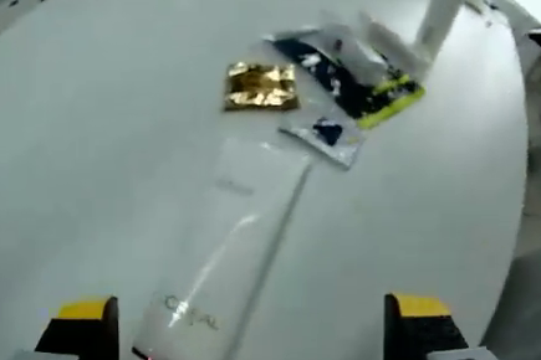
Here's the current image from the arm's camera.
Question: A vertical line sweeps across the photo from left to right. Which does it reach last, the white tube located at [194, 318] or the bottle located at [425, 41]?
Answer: The bottle

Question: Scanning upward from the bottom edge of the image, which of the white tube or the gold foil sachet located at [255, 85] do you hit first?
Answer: The white tube

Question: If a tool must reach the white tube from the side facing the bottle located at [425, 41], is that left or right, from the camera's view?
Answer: Right

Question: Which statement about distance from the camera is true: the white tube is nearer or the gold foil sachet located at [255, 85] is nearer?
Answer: The white tube is nearer

